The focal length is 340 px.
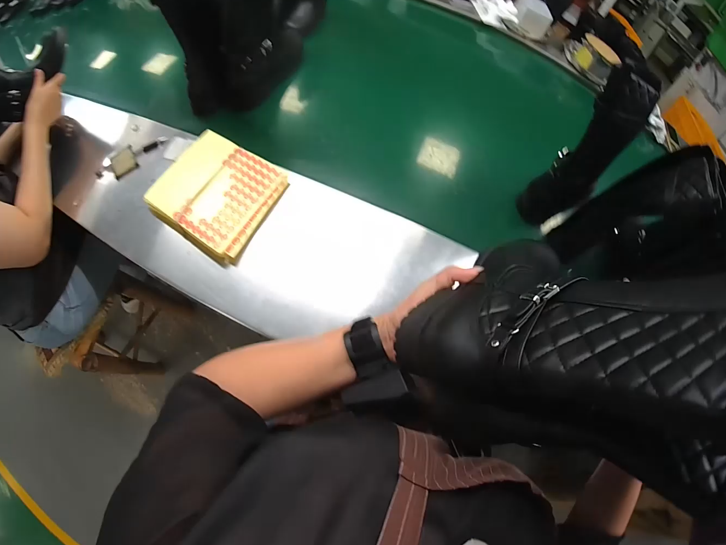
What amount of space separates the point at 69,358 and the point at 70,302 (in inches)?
7.28

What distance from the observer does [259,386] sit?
0.31m

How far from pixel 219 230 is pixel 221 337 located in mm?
808

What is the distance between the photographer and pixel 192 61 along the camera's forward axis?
0.44m

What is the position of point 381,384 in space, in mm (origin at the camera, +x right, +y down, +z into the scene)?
(17, 105, 303)

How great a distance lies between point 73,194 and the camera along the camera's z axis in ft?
1.47

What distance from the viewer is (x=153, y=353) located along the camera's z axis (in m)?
1.05

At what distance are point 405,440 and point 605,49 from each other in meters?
1.29

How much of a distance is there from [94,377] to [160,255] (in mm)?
1088

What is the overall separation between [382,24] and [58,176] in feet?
4.90

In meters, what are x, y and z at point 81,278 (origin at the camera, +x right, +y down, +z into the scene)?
(-0.592, 0.023, 0.519)

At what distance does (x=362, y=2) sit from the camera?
1142mm

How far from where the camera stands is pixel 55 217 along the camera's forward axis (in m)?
0.43

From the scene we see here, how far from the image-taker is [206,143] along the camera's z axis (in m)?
0.47

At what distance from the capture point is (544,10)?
0.73 metres

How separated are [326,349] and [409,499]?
177 millimetres

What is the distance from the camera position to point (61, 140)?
47.5 cm

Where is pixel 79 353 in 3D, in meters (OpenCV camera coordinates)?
(-0.677, 0.206, 0.570)
